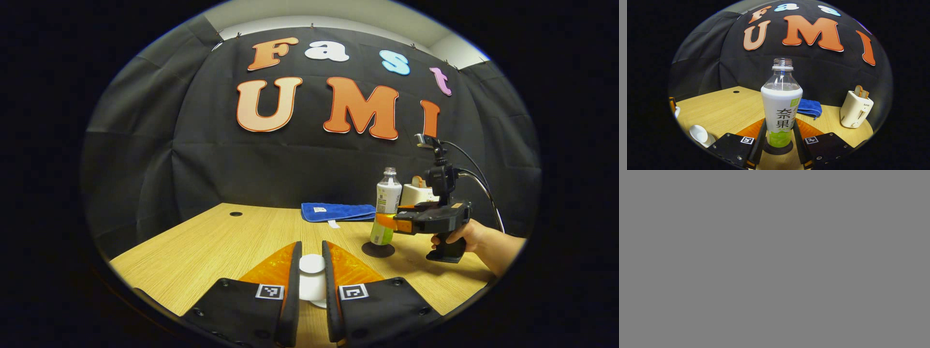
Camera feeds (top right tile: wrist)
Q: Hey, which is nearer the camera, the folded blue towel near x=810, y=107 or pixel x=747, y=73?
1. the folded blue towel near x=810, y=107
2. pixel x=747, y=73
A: 1
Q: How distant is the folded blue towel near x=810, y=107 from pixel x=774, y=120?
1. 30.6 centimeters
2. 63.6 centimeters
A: 1
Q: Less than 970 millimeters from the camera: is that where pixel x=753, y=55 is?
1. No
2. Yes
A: 2
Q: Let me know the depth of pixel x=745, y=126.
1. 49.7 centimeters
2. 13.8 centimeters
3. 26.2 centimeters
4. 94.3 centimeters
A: 3
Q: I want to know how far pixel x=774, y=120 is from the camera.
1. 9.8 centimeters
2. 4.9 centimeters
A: 1
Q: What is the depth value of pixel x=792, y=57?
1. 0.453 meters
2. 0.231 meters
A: 1
